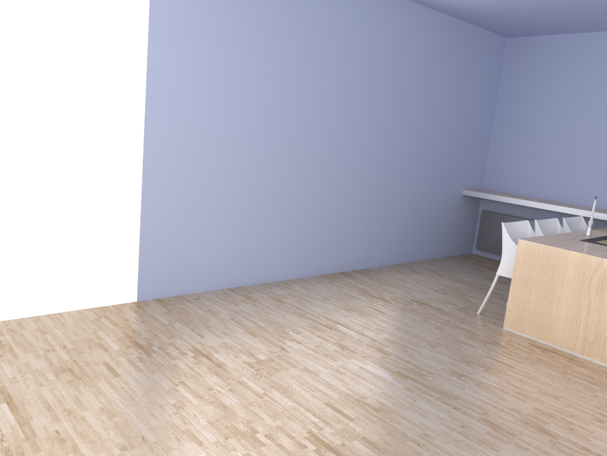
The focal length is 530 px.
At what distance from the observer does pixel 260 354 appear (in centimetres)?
320

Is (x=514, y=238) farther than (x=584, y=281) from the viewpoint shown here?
Yes

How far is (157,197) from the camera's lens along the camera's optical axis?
12.6ft

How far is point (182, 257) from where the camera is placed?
4.07 meters

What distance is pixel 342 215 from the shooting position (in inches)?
203

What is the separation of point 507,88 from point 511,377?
4.30m

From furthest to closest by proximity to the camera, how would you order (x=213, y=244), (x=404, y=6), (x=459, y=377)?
(x=404, y=6) > (x=213, y=244) > (x=459, y=377)

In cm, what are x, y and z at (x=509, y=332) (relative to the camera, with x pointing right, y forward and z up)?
(158, 404, -80)

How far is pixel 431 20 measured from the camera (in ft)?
17.8

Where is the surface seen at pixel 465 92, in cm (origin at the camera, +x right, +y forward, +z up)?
(186, 606, 155)

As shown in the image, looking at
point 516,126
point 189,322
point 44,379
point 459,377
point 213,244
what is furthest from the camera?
point 516,126

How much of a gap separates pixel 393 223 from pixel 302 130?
5.47 feet

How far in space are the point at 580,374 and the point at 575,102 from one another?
3609 millimetres

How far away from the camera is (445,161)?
19.9 ft

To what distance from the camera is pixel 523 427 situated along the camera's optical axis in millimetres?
2659

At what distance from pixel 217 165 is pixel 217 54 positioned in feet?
2.71

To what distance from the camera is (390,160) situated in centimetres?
544

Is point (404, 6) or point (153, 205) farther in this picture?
point (404, 6)

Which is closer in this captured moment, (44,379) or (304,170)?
(44,379)

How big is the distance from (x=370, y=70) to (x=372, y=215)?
143 centimetres

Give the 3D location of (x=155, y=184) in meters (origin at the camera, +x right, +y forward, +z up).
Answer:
(-1.07, 3.80, 0.31)

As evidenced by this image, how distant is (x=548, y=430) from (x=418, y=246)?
351 cm

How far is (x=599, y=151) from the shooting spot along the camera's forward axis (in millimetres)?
5672
